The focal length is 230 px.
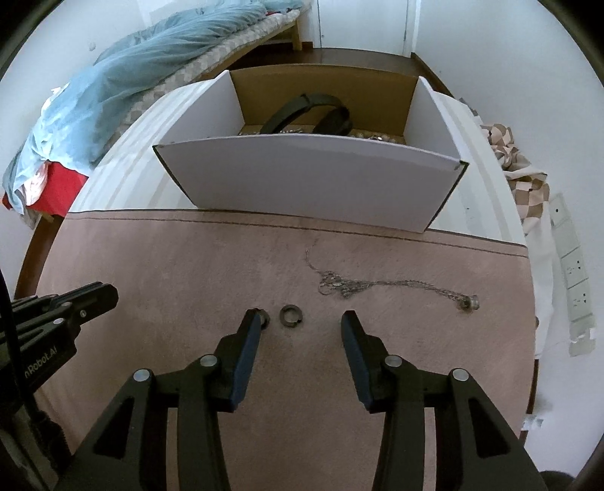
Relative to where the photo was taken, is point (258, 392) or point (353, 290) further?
point (353, 290)

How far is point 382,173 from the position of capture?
10.9 centimetres

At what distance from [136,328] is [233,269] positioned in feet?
0.299

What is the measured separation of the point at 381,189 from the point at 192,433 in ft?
0.442

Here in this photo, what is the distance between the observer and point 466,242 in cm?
14.4

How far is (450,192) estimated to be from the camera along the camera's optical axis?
0.106 meters

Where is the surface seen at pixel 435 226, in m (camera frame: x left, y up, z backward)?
(-0.101, 0.023, -0.152)

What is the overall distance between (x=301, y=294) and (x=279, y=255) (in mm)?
30

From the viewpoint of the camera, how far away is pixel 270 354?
0.126 meters

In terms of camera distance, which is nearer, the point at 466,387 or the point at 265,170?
the point at 466,387

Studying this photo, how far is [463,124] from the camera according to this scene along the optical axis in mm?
212

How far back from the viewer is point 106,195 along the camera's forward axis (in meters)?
0.207

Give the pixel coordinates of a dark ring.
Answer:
(289, 315)

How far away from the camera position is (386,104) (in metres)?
0.168

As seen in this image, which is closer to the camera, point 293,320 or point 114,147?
point 293,320

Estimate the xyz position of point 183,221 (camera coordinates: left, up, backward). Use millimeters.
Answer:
(96, 29, -173)

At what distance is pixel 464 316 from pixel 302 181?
0.441ft

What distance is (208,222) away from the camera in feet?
0.555

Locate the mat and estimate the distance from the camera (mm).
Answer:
(189,264), 155 mm

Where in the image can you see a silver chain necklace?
[355, 286]

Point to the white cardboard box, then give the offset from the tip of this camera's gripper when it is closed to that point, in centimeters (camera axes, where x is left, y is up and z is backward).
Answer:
(310, 178), offset (-0.4, 8.0, 0.6)
